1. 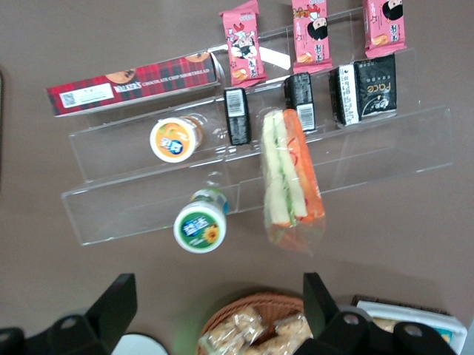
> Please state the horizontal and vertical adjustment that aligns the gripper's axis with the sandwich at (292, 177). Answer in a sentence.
In the wrist camera view, aligning the jaws with the sandwich at (292, 177) takes a move of 6.4 cm to the right and 3.4 cm up.
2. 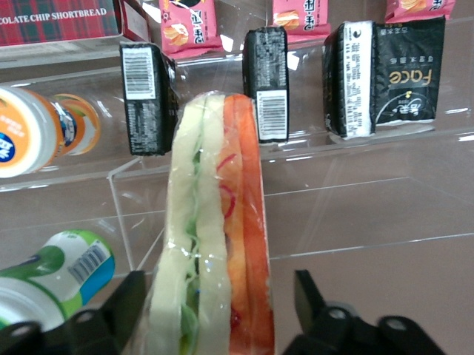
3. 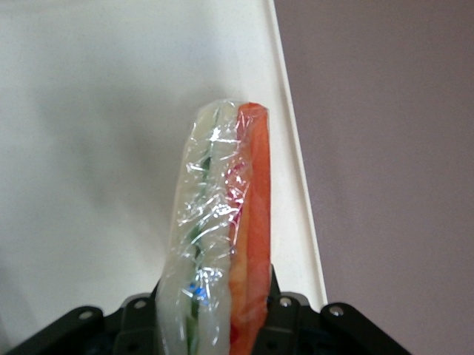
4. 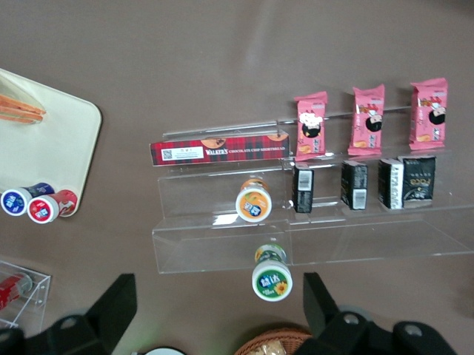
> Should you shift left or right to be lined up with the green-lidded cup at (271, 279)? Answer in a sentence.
Relative to my fingers, the green-lidded cup at (271, 279) is on my right.
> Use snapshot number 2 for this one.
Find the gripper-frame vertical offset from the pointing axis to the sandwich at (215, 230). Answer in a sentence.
In the gripper frame, the vertical correction needed to align with the sandwich at (215, 230) is 3.2 cm up.
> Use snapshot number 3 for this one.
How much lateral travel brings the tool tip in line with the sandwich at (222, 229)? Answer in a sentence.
Measured sideways from the fingers, the position of the sandwich at (222, 229) is 0.3 cm to the right.
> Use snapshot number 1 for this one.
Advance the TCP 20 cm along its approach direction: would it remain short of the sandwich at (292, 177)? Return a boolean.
false
